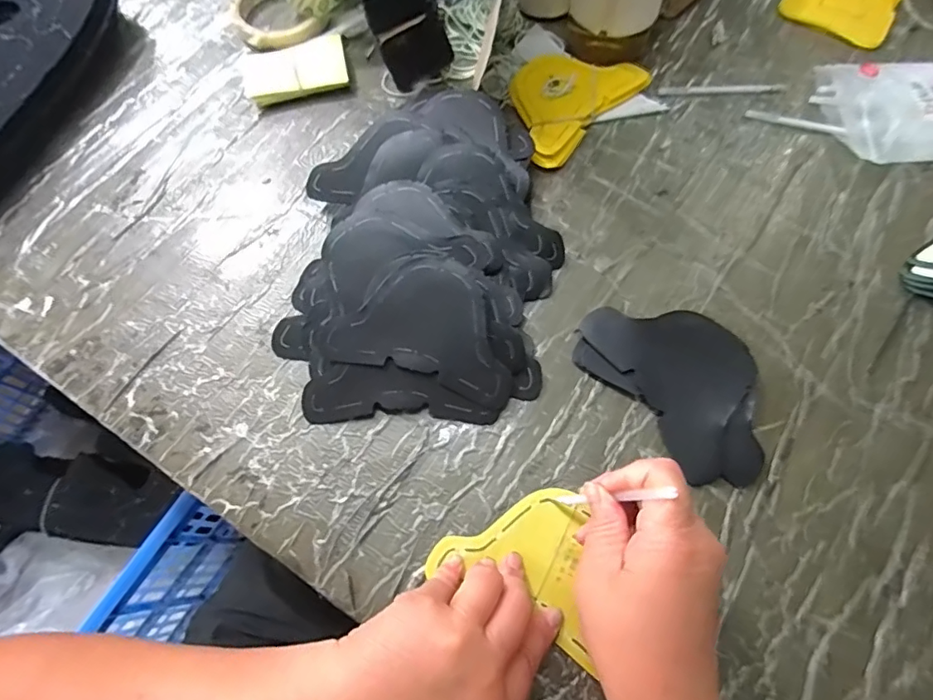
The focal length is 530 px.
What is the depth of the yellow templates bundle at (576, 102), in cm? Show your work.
Edges: (533, 163), (639, 66)
True span ~ 13.0 cm
Span in the image = sqrt((639 - 533)**2 + (163 - 66)**2) = 144 px
Distance from the camera = focal length * true span / span in the image = 530 * 13.0 / 144 = 47.8 cm
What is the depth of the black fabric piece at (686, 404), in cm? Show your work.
Edges: (593, 310), (755, 480)
True span ~ 16.4 cm
Span in the image = sqrt((755 - 593)**2 + (480 - 310)**2) = 235 px
Distance from the camera = focal length * true span / span in the image = 530 * 16.4 / 235 = 37.0 cm
